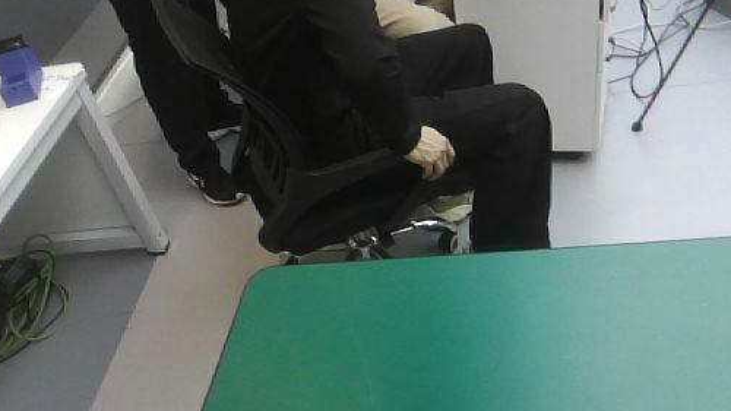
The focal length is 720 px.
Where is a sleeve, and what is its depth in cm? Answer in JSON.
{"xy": [342, 15], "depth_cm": 125.9}
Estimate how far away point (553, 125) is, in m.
2.222
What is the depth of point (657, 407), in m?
0.618
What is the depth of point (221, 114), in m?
2.583
